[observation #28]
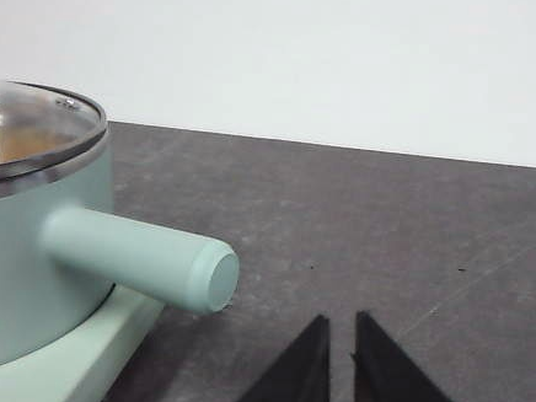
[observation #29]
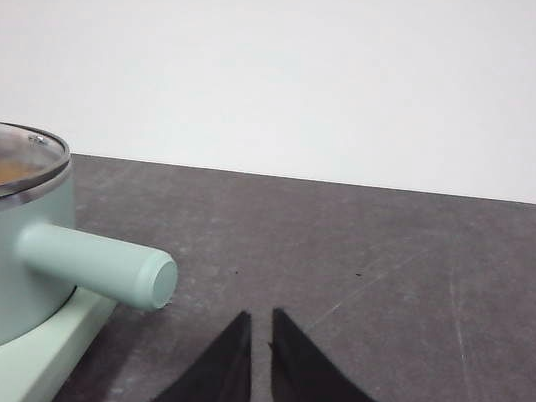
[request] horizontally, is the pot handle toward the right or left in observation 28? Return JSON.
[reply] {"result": "left"}
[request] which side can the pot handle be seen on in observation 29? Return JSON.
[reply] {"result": "left"}
